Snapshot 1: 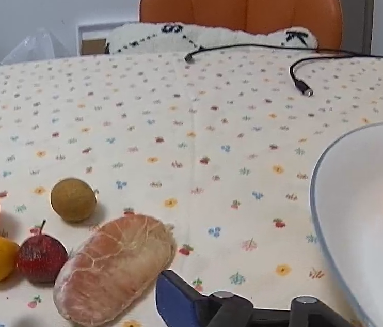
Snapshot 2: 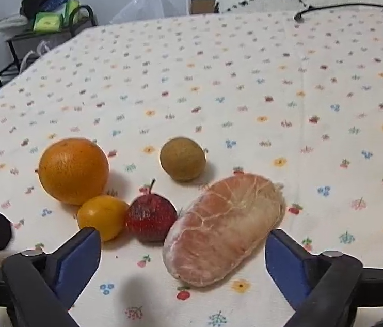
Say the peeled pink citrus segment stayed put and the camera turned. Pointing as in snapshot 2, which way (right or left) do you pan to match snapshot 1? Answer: Right.
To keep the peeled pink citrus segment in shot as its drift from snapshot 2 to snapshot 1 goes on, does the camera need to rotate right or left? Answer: Left.
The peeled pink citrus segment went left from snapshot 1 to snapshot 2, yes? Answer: No.
